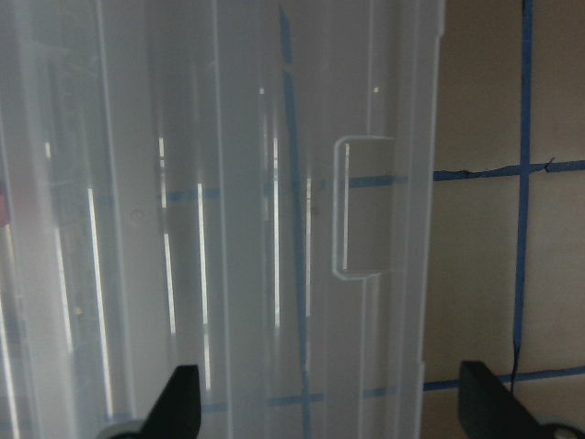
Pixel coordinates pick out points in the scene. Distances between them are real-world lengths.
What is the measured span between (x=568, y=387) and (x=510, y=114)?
323 millimetres

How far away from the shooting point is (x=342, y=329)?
0.461m

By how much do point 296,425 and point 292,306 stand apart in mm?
143

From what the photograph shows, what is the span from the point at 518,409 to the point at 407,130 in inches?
13.56

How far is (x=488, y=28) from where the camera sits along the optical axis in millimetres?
406

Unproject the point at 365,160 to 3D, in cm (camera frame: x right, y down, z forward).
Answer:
(7.4, -5.9, 42.6)

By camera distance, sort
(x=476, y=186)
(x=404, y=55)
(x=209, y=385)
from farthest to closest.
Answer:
(x=209, y=385) > (x=476, y=186) > (x=404, y=55)

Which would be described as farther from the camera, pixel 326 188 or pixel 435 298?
pixel 435 298

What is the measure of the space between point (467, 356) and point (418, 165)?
8.81 inches

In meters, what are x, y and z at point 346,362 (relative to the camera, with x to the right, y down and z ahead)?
(0.059, 0.157, 0.468)

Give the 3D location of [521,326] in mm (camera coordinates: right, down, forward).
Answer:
(255, 119, 469)

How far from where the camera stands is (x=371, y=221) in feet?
1.440

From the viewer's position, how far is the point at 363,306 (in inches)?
17.99

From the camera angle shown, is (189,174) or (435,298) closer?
(189,174)

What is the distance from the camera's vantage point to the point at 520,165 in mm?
434

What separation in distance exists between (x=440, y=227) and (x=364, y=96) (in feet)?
0.515

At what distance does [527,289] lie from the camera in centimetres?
46.1

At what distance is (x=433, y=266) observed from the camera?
45.1cm

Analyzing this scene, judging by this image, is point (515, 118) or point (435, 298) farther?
point (435, 298)

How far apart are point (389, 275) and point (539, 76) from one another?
25.0 cm

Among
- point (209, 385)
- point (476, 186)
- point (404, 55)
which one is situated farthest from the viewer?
point (209, 385)

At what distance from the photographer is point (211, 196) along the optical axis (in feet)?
1.402

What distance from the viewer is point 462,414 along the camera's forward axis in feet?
0.469
